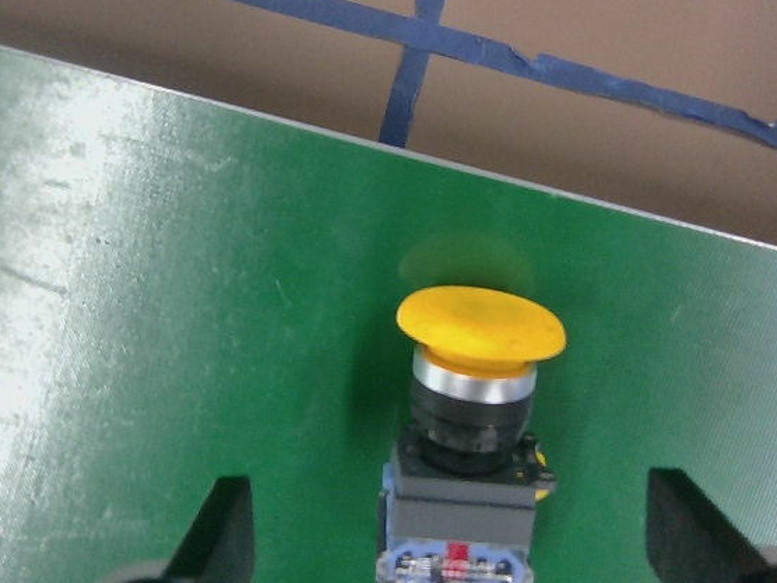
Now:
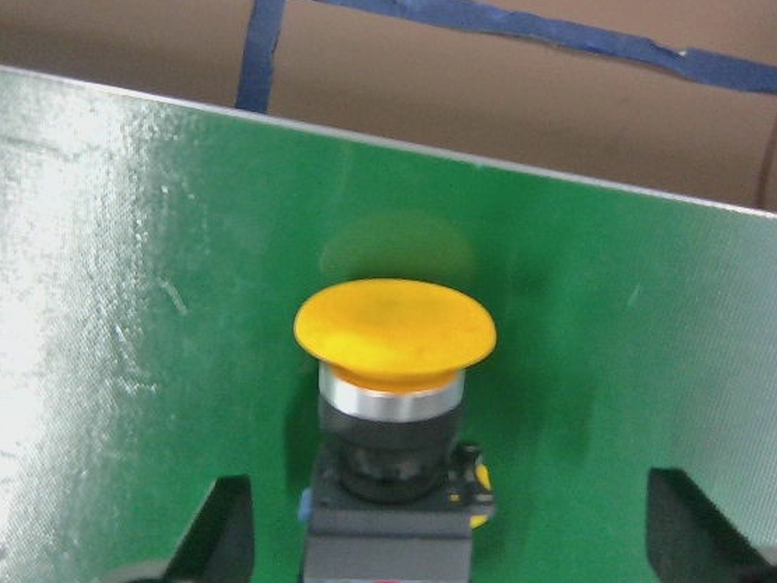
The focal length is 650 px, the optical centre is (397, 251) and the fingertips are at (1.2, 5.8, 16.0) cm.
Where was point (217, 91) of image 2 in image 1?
[362, 130]
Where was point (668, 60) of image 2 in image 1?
[758, 130]
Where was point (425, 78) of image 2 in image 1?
[545, 132]
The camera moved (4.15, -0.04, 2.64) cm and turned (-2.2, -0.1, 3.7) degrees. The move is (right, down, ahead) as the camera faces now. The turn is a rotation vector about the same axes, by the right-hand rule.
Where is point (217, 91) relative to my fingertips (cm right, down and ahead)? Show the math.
In image 1: (362, 130)
Lens distortion: small
Corrected for the turn = (362, 130) rotated by (2.2, 0.1, -3.7) degrees = (354, 107)
Parallax in x = 354 − 217 = 137 px
Pixels from centre = 354 − 397 = -43 px
Depth = (focal length × move right − pixels from centre × move ahead) ÷ parallax = (650 × 4.15 − (-43) × 2.64) ÷ 137 = (2697.5 − (-113.52)) ÷ 137 = 2811.02 ÷ 137 = 20.5 cm
Right of the camera = (x − centre x) × depth ÷ focal length = (217 − 397) × 20.5 ÷ 650 = -5.7 cm
Down from the camera = (y − centre y) × depth ÷ focal length = (91 − 251) × 20.5 ÷ 650 = -5.0 cm
Offset = (right, down, depth) − fingertips = (-5.7, -5.0, 20.5) − (1.2, 5.8, 16.0) = (-6.9, -10.8, 4.5) cm
If I closed now, would that point be between the fingertips? no
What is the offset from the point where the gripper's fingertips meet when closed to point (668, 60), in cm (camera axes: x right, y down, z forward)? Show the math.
In image 1: (758, 130)
Lens distortion: small
Corrected for the turn = (758, 130) rotated by (2.2, 0.1, -3.7) degrees = (753, 80)
Parallax in x = 753 − 668 = 85 px
Pixels from centre = 753 − 397 = 356 px
Depth = (focal length × move right − pixels from centre × move ahead) ÷ parallax = (650 × 4.15 − 356 × 2.64) ÷ 85 = (2697.5 − 939.84) ÷ 85 = 1757.66 ÷ 85 = 20.7 cm
Right of the camera = (x − centre x) × depth ÷ focal length = (668 − 397) × 20.7 ÷ 650 = 8.6 cm
Down from the camera = (y − centre y) × depth ÷ focal length = (60 − 251) × 20.7 ÷ 650 = -6.1 cm
Offset = (right, down, depth) − fingertips = (8.6, -6.1, 20.7) − (1.2, 5.8, 16.0) = (7.4, -11.9, 4.7) cm
If I closed now, would that point be between the fingertips? no
